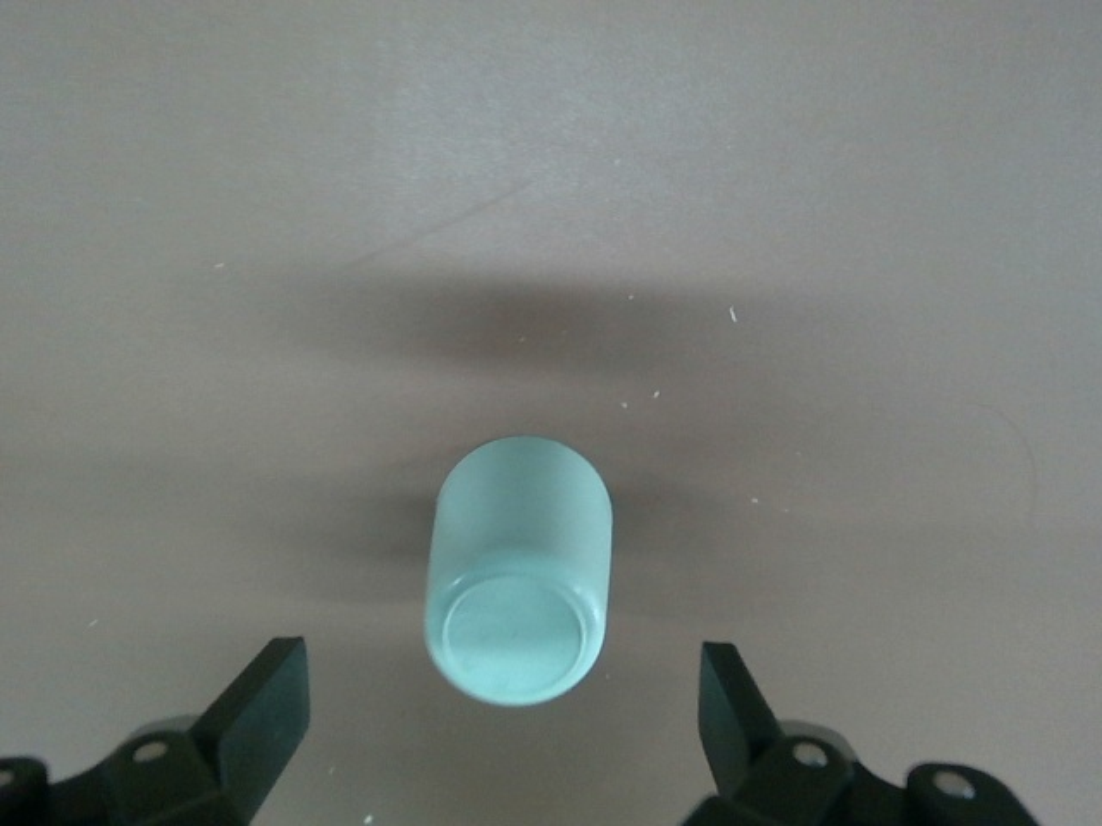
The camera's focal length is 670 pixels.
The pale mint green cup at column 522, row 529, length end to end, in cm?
I'd put the pale mint green cup at column 522, row 529 at 10.0cm.
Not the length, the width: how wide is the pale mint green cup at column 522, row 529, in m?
0.058m, roughly.
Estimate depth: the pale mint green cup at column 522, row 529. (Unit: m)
About 0.207m.
